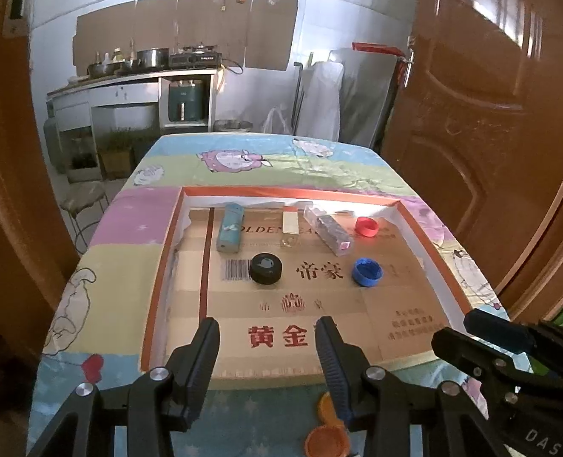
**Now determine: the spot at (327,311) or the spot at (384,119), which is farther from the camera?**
spot at (384,119)

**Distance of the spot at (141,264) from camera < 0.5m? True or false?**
true

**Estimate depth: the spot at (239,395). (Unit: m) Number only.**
0.155

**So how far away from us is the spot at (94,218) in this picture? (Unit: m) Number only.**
1.242

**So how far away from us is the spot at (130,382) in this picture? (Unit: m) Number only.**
0.142

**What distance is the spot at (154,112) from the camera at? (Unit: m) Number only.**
1.542

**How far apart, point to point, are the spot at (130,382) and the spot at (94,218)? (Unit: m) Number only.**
1.485

